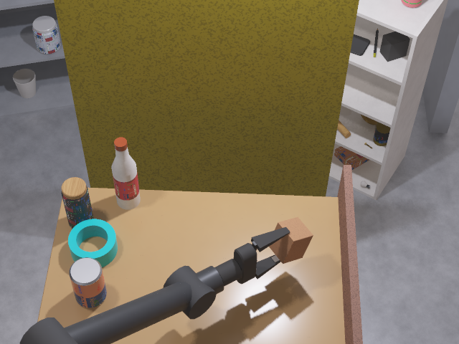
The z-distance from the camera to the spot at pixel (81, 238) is 207 centimetres.
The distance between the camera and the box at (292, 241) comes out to 188 centimetres.
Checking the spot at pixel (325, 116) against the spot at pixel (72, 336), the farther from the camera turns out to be the spot at pixel (325, 116).
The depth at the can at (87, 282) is 188 centimetres.
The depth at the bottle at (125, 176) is 203 centimetres.
